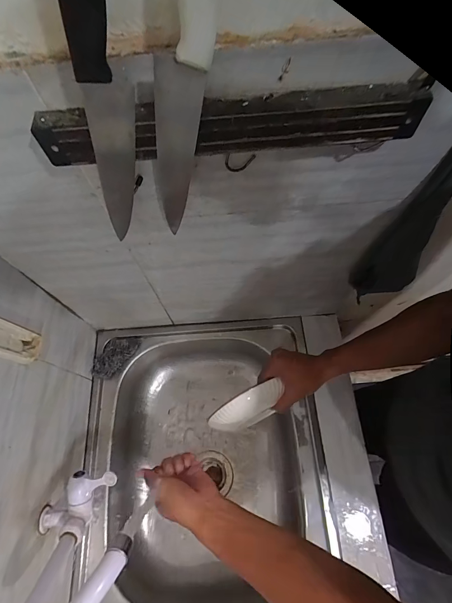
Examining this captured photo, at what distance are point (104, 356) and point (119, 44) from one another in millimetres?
614

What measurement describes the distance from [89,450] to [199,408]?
0.268 meters

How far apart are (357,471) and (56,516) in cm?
54.9

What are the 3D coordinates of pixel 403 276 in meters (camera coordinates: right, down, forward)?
(0.297, -0.043, 0.527)

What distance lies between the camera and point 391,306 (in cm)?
75.4

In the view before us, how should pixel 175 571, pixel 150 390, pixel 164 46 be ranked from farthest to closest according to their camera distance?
1. pixel 150 390
2. pixel 175 571
3. pixel 164 46

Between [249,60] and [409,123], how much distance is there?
15.4cm

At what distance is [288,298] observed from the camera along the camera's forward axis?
66.6cm

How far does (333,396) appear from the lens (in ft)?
2.196

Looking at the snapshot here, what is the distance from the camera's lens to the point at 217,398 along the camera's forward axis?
0.828 m

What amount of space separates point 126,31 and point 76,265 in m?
0.345

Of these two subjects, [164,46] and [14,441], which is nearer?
[164,46]

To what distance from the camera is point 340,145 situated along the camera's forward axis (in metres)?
0.301

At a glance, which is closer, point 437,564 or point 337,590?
point 337,590

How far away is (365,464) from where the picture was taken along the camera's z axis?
629 mm

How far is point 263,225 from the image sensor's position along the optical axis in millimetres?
439

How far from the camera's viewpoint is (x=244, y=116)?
266 mm

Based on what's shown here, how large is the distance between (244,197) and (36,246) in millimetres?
302

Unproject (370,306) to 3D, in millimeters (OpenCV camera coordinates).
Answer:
(347, 11, 759)

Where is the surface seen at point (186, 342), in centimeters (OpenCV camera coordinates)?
(-9.7, 10.1, 77.5)

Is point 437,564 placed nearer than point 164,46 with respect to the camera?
No

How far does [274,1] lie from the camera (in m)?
0.197

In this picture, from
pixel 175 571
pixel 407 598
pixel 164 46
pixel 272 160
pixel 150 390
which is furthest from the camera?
pixel 407 598
